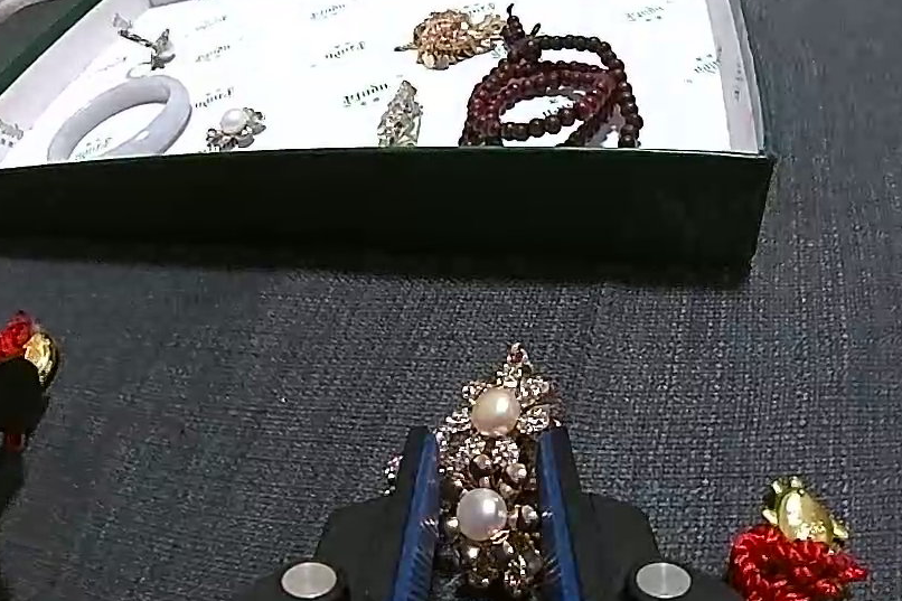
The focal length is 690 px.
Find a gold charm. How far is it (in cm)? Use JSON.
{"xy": [491, 438], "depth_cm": 12.5}
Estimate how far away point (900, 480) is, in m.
0.125
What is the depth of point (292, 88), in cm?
26.2
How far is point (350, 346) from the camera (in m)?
0.171
